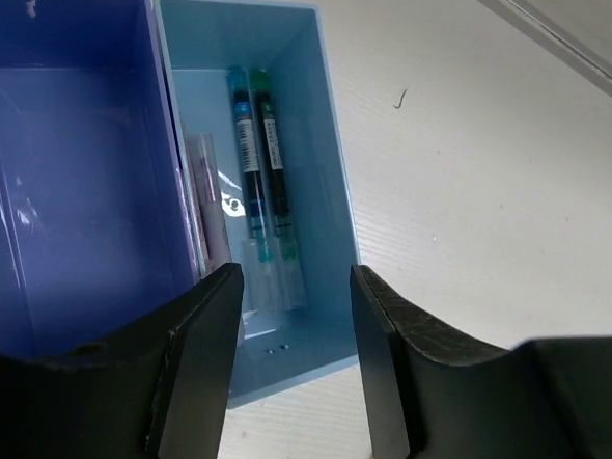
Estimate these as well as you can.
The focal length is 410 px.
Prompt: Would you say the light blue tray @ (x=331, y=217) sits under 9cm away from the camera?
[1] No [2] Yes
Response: [1]

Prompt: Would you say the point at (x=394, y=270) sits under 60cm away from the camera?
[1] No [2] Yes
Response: [2]

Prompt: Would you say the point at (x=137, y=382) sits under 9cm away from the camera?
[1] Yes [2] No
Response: [1]

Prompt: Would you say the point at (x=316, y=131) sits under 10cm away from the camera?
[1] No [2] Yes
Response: [1]

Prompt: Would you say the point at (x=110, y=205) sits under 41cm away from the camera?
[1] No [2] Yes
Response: [2]

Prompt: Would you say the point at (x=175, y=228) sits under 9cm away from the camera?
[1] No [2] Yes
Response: [1]

